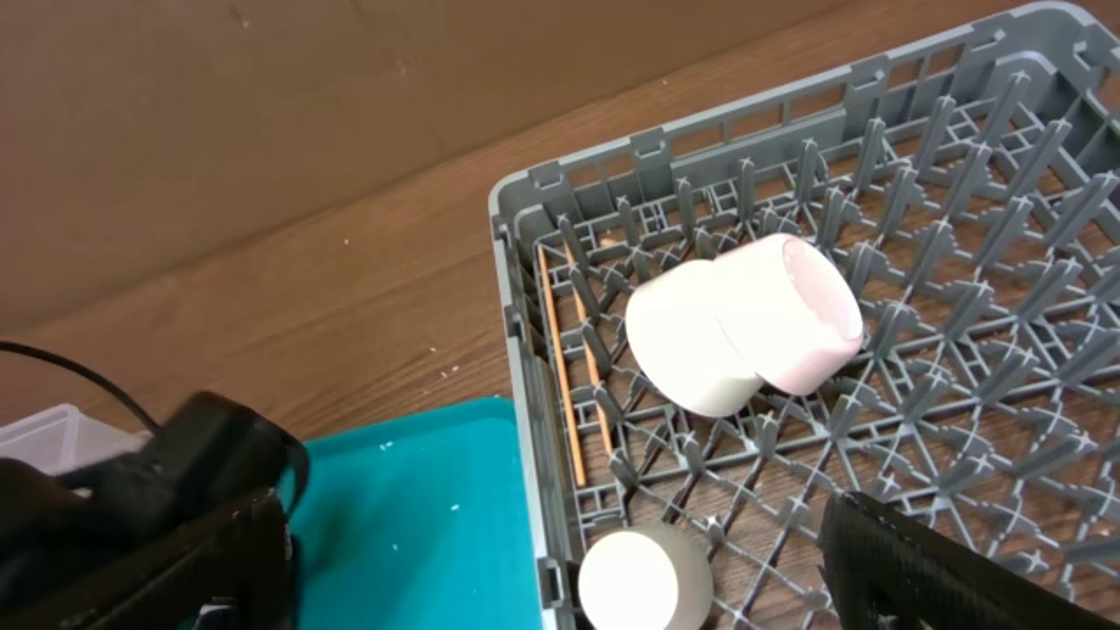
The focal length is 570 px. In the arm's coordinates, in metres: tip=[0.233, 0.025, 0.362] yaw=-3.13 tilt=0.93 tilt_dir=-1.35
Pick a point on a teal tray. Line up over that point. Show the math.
Teal tray: at (410, 522)
Going straight down, the gripper lands at: (678, 580)
Offset right in the picture ≈ -0.237 m
Offset up in the picture ≈ 0.052 m
Picture right, in the arm's axes = (cos(yaw), sin(yaw)) = (cos(-3.13), sin(-3.13)) = (-1.000, -0.012)
Picture up, in the arm's axes = (-sin(yaw), cos(yaw)) = (0.012, -1.000)
Move = offset right × picture right + offset up × picture up = -0.237 × (-1.000, -0.012) + 0.052 × (0.012, -1.000) = (0.238, -0.049) m
Target = tip + move = (0.233, 0.025) + (0.238, -0.049) = (0.471, -0.024) m
Distance to move = √(0.238² + (-0.049)²) = 0.243 m
Already lined up (within 0.02 m)? 0.243 ≥ 0.02, so no
